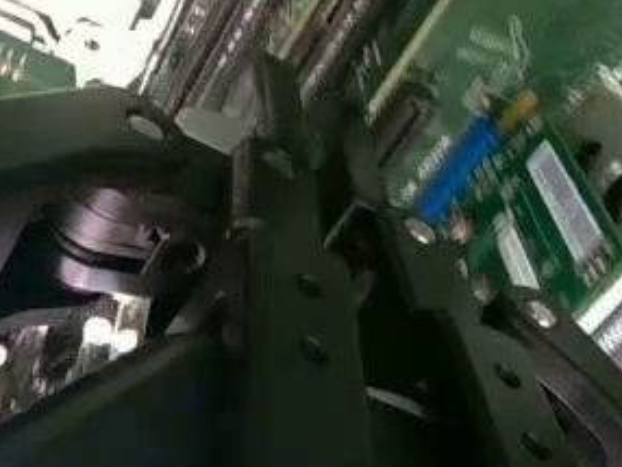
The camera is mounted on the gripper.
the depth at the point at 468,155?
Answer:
I'd estimate 207 millimeters.
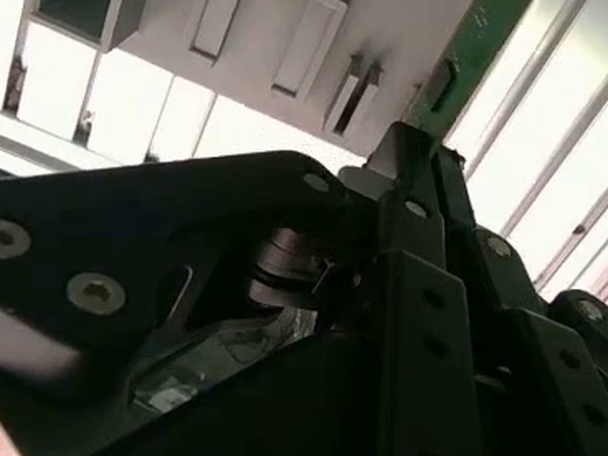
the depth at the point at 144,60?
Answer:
I'd estimate 338 millimeters.
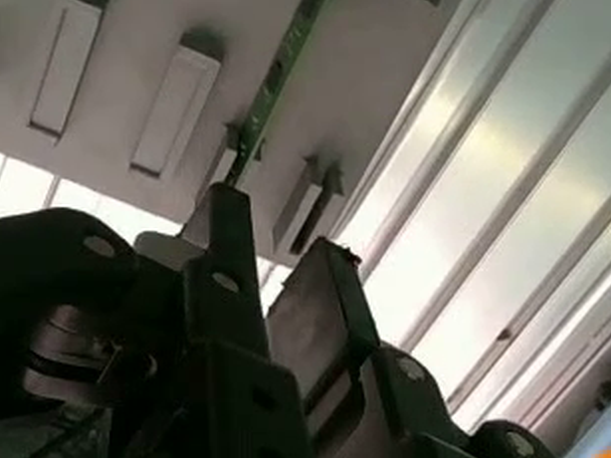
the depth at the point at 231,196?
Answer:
I'd estimate 155 millimeters.
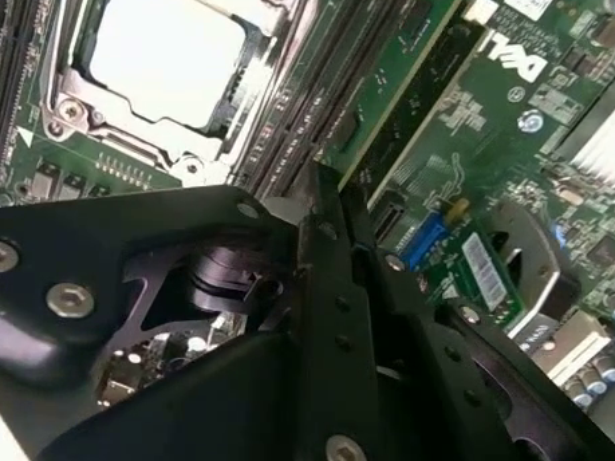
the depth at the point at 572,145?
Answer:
I'd estimate 182 millimeters.
